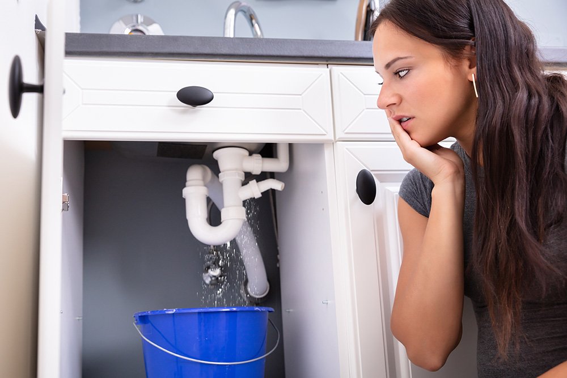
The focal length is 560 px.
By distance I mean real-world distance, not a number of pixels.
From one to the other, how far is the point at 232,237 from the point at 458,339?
0.56 meters

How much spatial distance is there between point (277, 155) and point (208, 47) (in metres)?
0.36

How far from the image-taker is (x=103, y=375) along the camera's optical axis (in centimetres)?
142

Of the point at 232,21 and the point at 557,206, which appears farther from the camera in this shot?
the point at 232,21

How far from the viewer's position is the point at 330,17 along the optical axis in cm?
177

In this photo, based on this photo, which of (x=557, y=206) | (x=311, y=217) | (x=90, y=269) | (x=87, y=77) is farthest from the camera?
(x=90, y=269)

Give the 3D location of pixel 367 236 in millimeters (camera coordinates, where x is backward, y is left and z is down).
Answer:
(-1079, -163, 91)

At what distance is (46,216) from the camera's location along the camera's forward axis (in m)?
0.57

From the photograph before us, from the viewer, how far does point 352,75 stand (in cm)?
115

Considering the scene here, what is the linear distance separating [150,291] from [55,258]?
0.97 meters

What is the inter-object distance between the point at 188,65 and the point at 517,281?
27.8 inches

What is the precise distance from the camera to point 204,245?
154 centimetres

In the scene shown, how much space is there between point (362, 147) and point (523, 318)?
1.44ft

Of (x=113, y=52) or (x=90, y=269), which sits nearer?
(x=113, y=52)

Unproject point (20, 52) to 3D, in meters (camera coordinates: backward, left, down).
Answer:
(-0.87, 0.41, -0.21)

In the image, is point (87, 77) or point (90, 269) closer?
point (87, 77)

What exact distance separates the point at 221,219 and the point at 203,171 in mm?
134

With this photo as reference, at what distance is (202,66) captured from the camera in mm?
1096

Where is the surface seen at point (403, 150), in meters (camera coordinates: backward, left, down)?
(-0.98, -0.21, -0.07)

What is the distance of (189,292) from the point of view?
152cm

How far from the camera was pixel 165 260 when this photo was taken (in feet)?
5.01

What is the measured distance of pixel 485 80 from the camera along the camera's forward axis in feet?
2.86

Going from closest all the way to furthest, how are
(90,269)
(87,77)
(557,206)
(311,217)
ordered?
(557,206) < (87,77) < (311,217) < (90,269)
